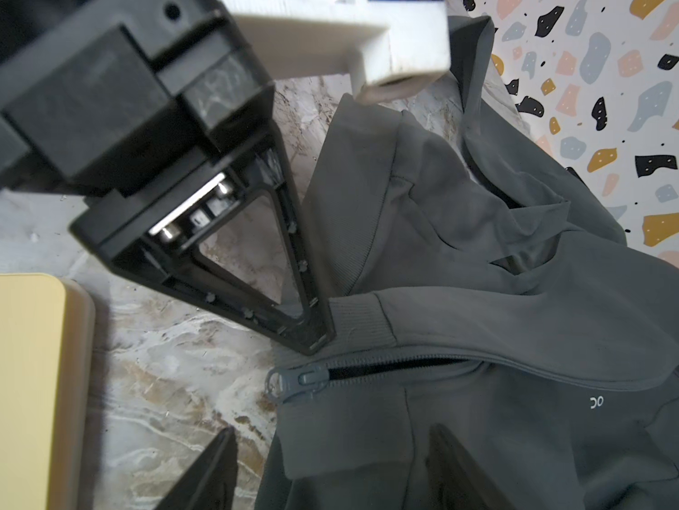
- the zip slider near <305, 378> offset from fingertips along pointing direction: 0.030 m
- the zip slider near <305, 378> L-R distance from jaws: left 0.010 m
